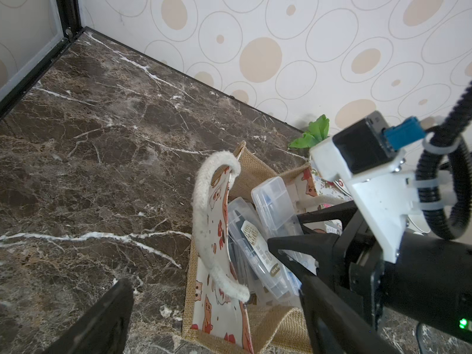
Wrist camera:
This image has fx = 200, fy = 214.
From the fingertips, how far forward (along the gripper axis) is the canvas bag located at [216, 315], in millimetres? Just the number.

74

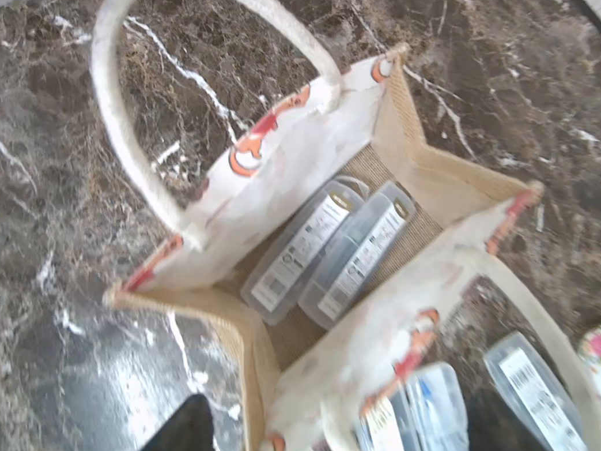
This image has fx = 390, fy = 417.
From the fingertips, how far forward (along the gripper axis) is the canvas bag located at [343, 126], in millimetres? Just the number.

217

